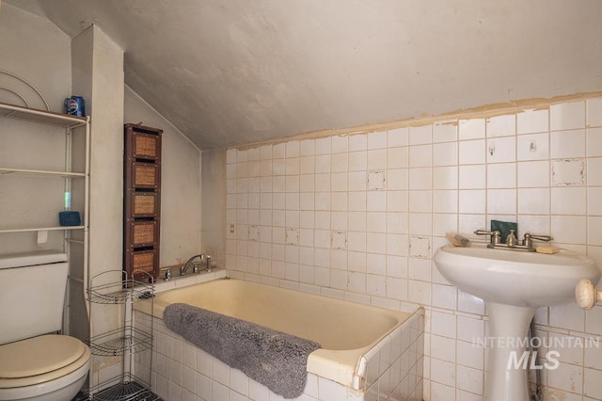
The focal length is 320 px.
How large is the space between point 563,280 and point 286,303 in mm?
1606

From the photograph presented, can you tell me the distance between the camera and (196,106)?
2461 millimetres

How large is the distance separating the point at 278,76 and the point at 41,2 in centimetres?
156

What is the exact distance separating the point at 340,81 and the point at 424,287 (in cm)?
126

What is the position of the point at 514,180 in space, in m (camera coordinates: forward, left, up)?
(1.60, -1.07, 0.10)

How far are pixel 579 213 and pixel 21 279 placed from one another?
9.35ft

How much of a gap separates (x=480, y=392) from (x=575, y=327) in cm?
55

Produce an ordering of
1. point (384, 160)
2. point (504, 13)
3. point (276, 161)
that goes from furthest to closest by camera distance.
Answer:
point (276, 161) > point (384, 160) > point (504, 13)

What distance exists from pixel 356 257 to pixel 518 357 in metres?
0.96

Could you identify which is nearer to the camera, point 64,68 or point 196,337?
point 196,337

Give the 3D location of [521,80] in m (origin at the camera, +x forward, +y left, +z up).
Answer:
(1.50, -1.03, 0.56)

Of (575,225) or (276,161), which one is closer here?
(575,225)

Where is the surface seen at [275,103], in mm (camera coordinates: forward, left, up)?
(2160, 174, 655)

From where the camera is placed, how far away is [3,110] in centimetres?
179

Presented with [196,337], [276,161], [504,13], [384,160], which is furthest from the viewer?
[276,161]

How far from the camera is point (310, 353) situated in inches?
52.2

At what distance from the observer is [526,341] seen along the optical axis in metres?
1.40

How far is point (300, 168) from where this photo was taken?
2342 millimetres

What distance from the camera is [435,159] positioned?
1802 millimetres

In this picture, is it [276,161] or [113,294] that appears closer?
[113,294]

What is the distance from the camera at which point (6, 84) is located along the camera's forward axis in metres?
1.94

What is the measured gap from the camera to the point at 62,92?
2146 millimetres

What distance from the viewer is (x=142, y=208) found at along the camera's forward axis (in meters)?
2.22
